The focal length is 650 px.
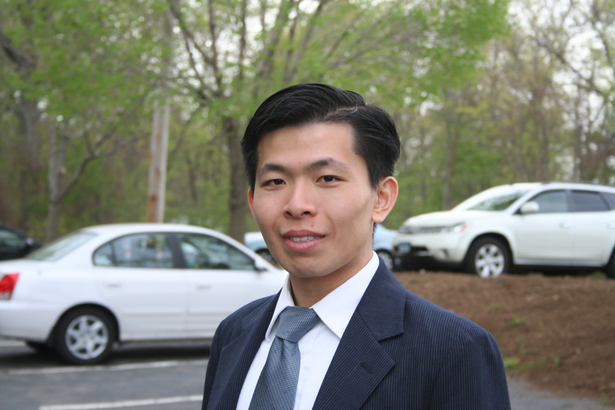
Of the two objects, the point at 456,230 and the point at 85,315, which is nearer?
the point at 85,315

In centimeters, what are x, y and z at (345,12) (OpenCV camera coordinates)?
(75, -374, 1259)

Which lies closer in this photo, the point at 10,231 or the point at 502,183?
the point at 10,231

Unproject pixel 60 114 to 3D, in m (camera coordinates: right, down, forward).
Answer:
(-4.65, -1.70, 12.17)

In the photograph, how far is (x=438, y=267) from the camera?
1087 cm

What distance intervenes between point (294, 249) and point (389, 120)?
17.3 inches

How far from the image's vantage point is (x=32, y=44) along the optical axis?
14.4 metres

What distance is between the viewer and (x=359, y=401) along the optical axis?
1.43m

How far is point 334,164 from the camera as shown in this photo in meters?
1.59

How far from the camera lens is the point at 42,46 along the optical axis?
11.9 m

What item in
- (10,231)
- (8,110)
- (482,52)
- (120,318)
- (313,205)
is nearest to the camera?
(313,205)

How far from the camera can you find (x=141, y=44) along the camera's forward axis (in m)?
11.6

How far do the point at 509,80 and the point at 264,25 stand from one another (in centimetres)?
1682

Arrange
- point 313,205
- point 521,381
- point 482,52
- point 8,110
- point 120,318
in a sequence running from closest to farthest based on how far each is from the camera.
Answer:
point 313,205 → point 521,381 → point 120,318 → point 482,52 → point 8,110

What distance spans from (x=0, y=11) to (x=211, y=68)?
508 inches

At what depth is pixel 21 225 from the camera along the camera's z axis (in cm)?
2623

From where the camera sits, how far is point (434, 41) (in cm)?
1223

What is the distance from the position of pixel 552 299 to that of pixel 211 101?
22.9 feet

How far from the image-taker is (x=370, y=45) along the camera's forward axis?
12469mm

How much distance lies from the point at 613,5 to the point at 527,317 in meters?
17.8

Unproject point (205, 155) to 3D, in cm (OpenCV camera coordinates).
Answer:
(-563, -272, 3575)

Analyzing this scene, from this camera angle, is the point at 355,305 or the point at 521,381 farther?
the point at 521,381

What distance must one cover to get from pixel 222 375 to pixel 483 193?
10389 mm
